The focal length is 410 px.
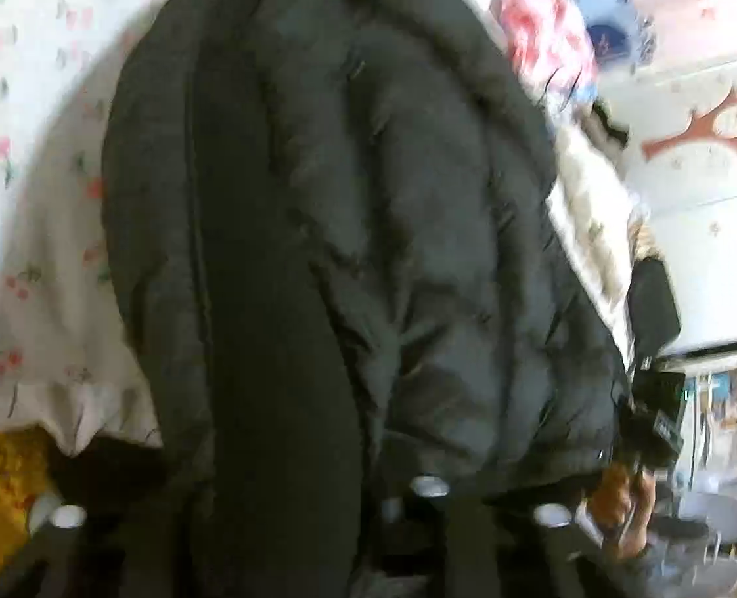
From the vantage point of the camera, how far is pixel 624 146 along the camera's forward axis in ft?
4.51

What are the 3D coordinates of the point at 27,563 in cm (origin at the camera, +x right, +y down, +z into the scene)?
(-5.1, 4.1, 3.5)

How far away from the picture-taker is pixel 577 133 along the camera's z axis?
836 mm

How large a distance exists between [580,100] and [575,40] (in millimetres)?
188

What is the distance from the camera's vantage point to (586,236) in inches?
28.02

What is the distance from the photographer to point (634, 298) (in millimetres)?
1180

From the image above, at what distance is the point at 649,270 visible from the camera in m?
1.21

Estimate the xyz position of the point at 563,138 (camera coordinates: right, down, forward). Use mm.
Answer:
(472, -376, 828)

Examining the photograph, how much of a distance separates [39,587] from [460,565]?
6.6 cm

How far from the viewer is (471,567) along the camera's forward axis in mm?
54

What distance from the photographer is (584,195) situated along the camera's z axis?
2.321 feet

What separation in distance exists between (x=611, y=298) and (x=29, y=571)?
961 millimetres

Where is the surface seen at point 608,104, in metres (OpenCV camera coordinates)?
(1.105, -0.861, 1.427)

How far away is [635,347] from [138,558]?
150.3 centimetres

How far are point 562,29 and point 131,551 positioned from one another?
4.258ft

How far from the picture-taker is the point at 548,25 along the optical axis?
2.670 ft

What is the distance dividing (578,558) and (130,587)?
2.83 inches

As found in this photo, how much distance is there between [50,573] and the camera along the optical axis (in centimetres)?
3.5
